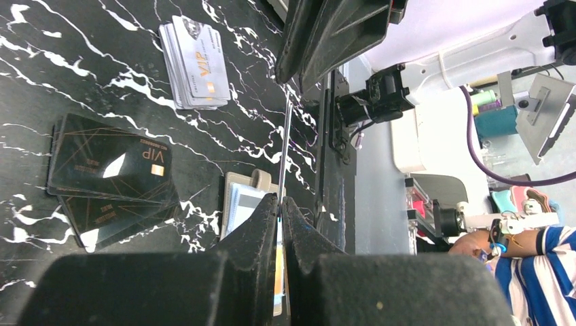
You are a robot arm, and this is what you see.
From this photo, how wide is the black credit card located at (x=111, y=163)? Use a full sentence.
A gripper closing on the black credit card located at (x=111, y=163) needs an opening of about 5.5 centimeters.
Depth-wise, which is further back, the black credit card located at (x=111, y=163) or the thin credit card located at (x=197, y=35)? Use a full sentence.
Between the black credit card located at (x=111, y=163) and the thin credit card located at (x=197, y=35), the one lying at greater depth is the thin credit card.
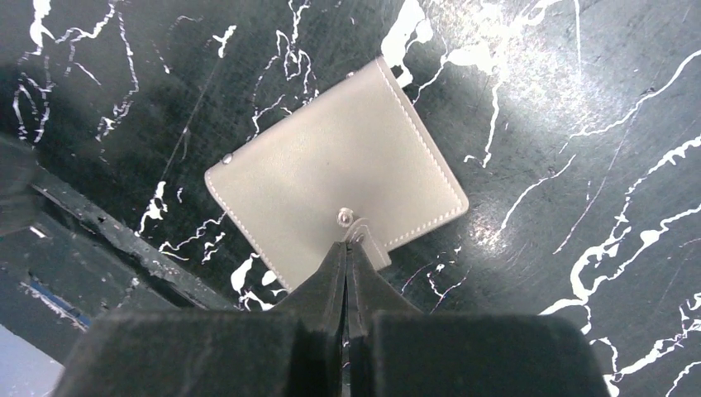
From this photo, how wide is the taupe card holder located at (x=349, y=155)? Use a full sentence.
A gripper closing on the taupe card holder located at (x=349, y=155) needs an opening of about 10.2 centimeters.
